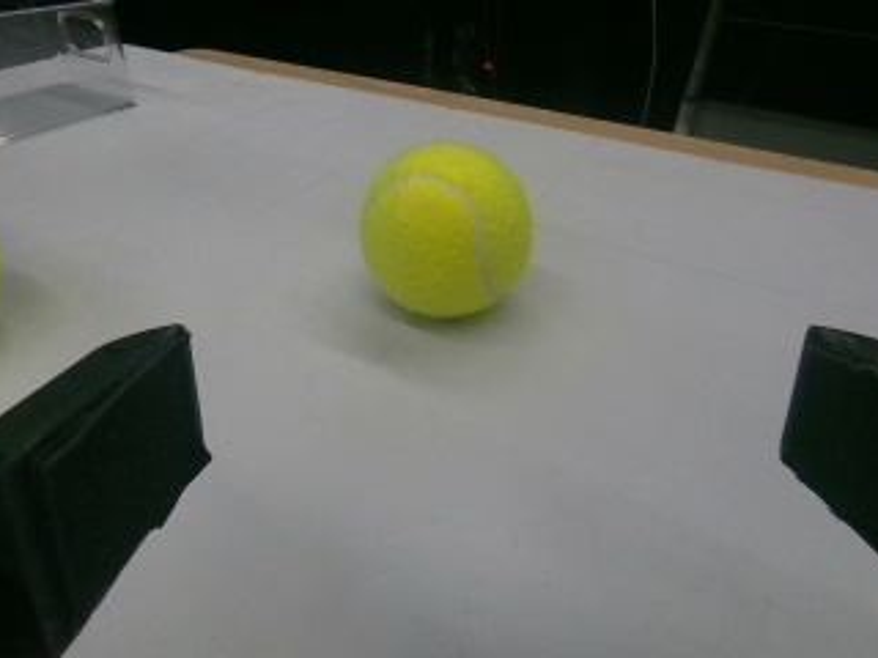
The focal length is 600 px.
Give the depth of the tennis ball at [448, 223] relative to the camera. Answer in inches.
7.9 inches.

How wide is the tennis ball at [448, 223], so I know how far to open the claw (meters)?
0.062 meters.

